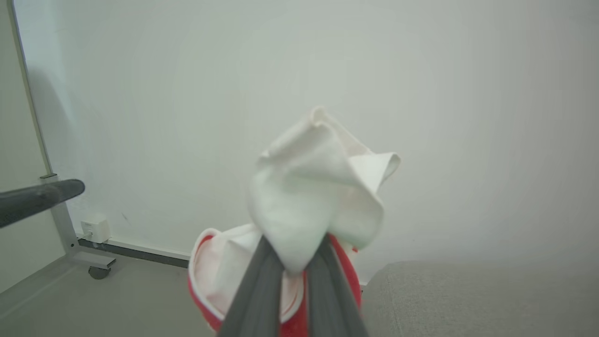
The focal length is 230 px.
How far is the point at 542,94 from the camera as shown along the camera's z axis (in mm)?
483

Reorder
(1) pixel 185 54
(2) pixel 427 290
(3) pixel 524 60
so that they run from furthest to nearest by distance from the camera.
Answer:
(1) pixel 185 54
(3) pixel 524 60
(2) pixel 427 290

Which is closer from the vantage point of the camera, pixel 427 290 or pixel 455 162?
pixel 427 290

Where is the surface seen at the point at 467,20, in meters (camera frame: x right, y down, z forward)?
(0.367, -0.364, 0.471)

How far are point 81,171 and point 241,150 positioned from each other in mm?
677

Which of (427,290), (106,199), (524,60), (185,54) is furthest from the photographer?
(106,199)

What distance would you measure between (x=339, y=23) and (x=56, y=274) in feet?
4.043

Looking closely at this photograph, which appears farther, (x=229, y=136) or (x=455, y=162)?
(x=229, y=136)

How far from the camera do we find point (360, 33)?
52.4 centimetres

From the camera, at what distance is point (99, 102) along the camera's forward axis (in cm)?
72.9

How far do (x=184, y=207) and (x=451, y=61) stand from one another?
0.884 m

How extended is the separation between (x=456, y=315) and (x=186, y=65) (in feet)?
2.694

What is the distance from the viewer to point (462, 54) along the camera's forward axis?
495mm

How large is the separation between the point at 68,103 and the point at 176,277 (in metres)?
0.725

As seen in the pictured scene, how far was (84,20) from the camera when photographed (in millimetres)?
643

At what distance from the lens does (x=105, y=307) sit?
0.700 metres

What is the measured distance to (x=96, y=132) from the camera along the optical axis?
77.0 cm

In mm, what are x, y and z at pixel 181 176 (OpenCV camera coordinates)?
(-391, -39, 755)

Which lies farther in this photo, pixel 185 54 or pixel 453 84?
pixel 185 54

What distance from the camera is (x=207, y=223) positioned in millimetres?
799

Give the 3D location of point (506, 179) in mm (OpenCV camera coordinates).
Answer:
(530, -20, 562)

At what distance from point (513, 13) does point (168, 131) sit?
0.929 m

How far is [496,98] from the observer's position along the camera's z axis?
508 mm
